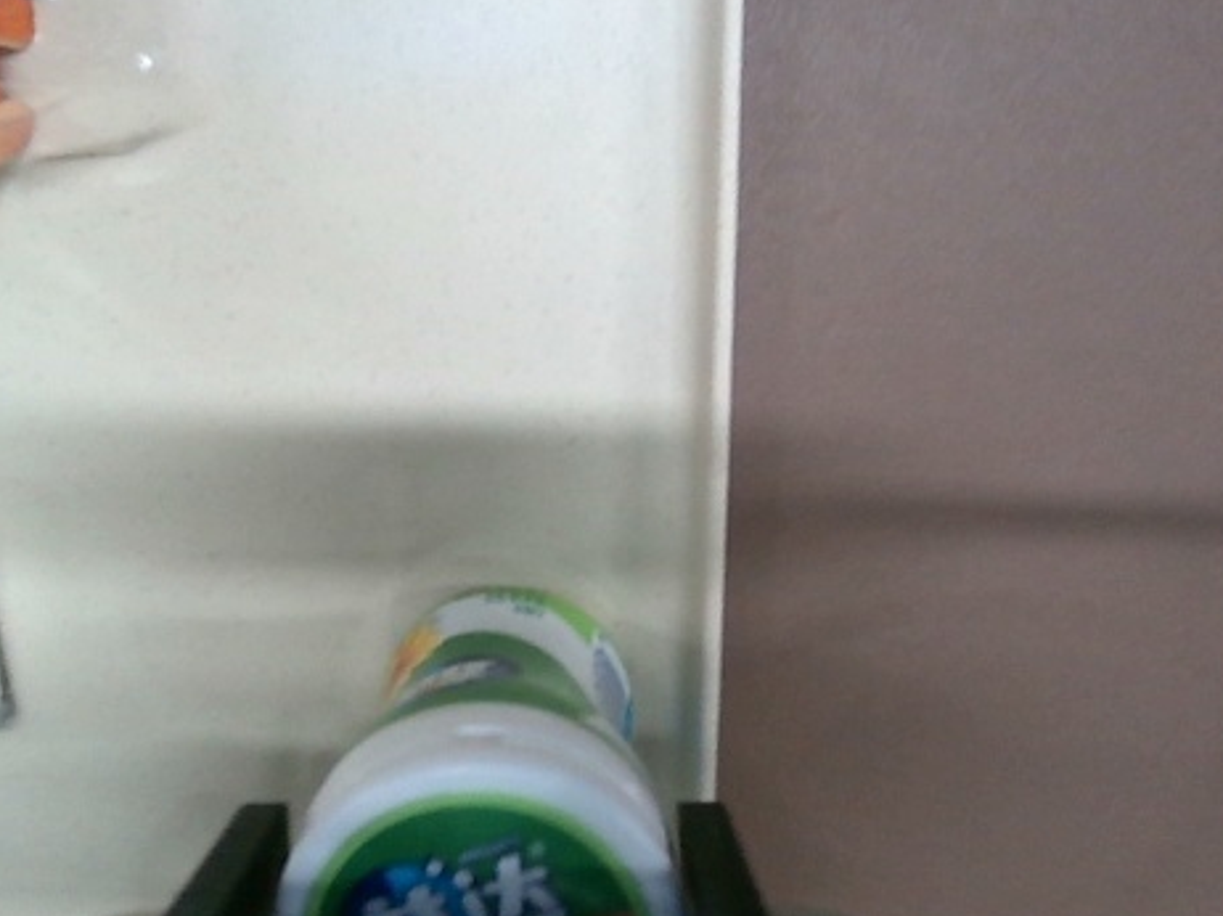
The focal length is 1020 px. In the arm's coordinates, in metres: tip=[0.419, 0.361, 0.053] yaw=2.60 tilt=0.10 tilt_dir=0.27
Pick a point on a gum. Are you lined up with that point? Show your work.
Gum: at (483, 914)
Going straight down, the gripper lands at: (490, 839)
Error right in the image ≈ 0.003 m
Error up in the image ≈ 0.005 m (measured parallel to the ground, though from here the point appears below the landing spot)
Image right, in the arm's axes = (cos(yaw), sin(yaw)) = (cos(2.60), sin(2.60)) = (-0.857, 0.516)
Image up, in the arm's axes = (-sin(yaw), cos(yaw)) = (-0.516, -0.857)
Move = error right × image right + error up × image up = 0.003 × (-0.857, 0.516) + 0.005 × (-0.516, -0.857) = (-0.005, -0.003) m
Target = tip + move = (0.419, 0.361) + (-0.005, -0.003) = (0.414, 0.358) m
Length of the move = √((-0.005)² + (-0.003)²) = 0.006 m
Lined up (within 0.02 m)? 0.006 < 0.02, so yes
